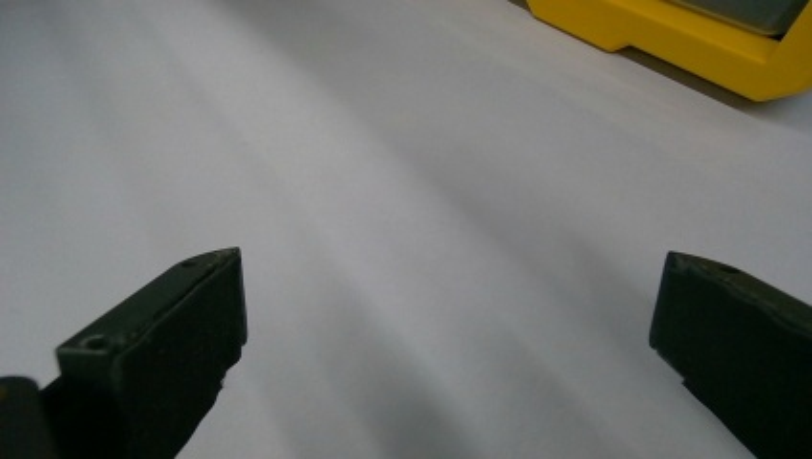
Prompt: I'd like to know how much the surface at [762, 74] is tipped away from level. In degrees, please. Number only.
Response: 88

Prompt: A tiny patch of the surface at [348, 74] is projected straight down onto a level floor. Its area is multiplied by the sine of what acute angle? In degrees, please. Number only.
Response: 90

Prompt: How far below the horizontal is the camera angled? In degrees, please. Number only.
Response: 57

